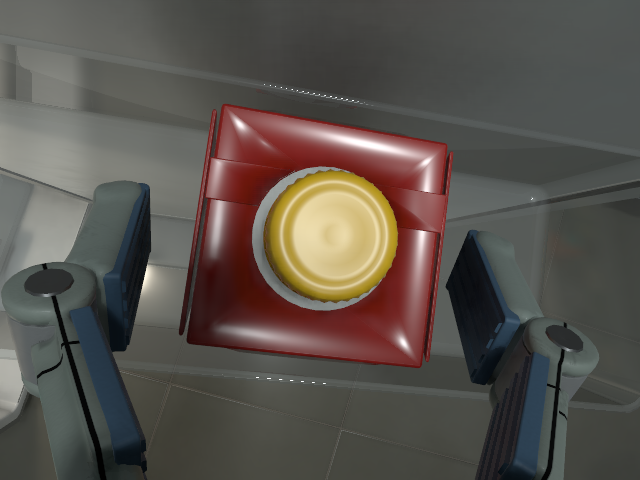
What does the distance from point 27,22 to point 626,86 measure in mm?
173

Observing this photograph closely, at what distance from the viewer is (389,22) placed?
0.106 meters

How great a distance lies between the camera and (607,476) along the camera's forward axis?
111.1 cm

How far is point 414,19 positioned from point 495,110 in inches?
2.39

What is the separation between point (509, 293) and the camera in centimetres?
10.6

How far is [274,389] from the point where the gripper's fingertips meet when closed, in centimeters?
94.3

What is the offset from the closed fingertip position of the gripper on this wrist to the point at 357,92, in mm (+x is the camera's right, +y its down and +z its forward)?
(15, -54, 23)

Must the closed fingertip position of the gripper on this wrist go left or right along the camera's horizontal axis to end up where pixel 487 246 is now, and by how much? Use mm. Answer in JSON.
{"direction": "right", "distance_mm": 50}

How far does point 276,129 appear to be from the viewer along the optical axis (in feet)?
0.321

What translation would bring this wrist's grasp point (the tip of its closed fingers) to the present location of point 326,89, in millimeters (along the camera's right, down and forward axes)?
(5, -55, 24)

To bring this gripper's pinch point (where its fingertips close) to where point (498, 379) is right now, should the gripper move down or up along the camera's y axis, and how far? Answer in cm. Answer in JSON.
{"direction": "down", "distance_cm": 3.0}

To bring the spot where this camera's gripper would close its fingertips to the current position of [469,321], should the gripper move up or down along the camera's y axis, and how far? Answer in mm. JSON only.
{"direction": "down", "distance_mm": 18}

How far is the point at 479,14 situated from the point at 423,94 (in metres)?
0.046

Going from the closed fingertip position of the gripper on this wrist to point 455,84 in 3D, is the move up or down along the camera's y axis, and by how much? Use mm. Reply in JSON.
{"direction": "up", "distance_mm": 51}

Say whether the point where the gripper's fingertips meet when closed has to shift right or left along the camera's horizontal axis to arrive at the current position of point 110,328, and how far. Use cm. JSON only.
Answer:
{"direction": "left", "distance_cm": 4.2}

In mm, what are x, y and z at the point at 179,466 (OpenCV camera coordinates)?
(-310, 500, 966)

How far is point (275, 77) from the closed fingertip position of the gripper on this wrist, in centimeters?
6.2

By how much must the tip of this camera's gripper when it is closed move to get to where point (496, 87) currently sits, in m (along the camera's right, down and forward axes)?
(0.056, -0.050, 0.006)

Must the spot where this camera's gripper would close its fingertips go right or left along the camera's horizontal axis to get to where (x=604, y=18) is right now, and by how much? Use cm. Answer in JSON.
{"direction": "right", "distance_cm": 6.4}

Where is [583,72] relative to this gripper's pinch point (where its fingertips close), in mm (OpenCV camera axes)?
(73, -48, -9)
